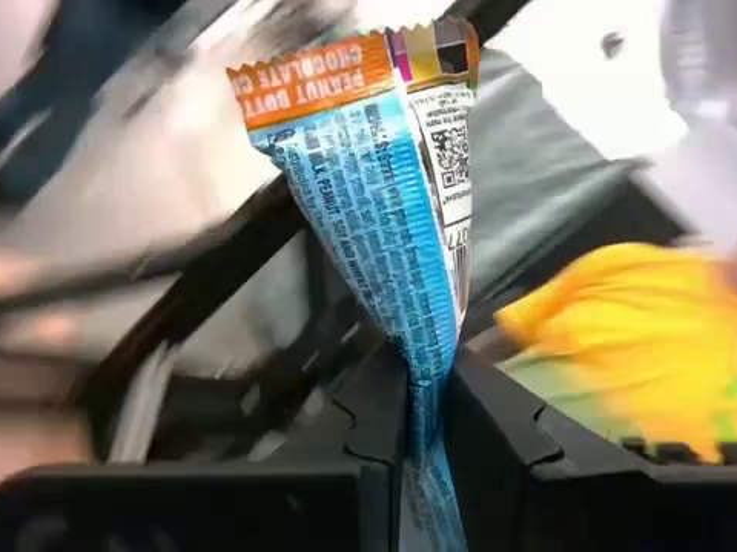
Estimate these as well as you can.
| farther item, the spot at (x=720, y=71) vs the spot at (x=461, y=496) | The spot at (x=720, y=71). |
| depth reading for the spot at (x=86, y=339) | 0.511m. |
| sensor-to-spot at (x=416, y=155) distance | 0.094m. |
| the spot at (x=350, y=131) → the spot at (x=461, y=496) length | 0.068m. |
| range to the spot at (x=266, y=207) | 0.432m. |
| the spot at (x=358, y=186) depth value | 0.094m. |
